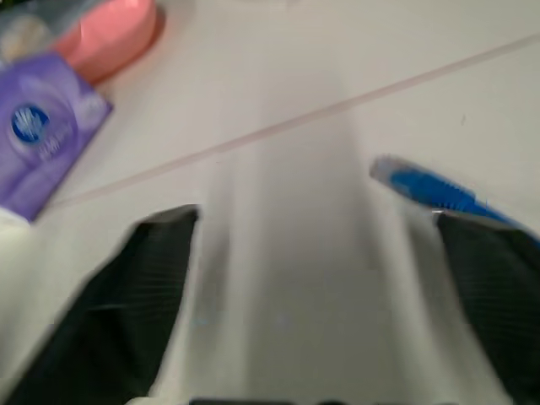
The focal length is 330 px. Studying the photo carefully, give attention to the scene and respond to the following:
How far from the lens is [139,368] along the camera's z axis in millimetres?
68

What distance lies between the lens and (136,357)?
0.216 ft

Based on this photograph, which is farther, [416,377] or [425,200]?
[425,200]

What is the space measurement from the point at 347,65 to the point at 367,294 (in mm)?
132

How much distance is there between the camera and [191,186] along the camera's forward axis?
0.187 metres

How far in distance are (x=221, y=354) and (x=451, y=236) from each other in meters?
0.089

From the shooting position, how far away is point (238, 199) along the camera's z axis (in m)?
0.167

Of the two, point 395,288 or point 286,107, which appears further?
point 286,107

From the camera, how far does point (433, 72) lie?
16.0 cm

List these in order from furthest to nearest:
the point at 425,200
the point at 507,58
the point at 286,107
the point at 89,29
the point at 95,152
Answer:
the point at 89,29, the point at 95,152, the point at 286,107, the point at 507,58, the point at 425,200

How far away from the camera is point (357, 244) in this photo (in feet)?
0.422

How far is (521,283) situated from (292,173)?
109mm

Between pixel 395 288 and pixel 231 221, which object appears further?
pixel 231 221

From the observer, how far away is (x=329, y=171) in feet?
0.504

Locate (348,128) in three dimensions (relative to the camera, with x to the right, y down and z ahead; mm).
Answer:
(40, -36, 163)

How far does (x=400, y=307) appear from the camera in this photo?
0.109 m

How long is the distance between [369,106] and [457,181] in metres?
0.060

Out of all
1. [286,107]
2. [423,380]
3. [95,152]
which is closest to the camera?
[423,380]

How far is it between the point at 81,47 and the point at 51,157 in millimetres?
142

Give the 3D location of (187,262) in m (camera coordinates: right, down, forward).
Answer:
(-0.022, 0.017, 0.091)

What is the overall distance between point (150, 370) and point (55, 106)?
0.870ft

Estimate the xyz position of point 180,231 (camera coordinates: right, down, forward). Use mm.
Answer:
(-23, 8, 89)

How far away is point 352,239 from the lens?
13.1 centimetres
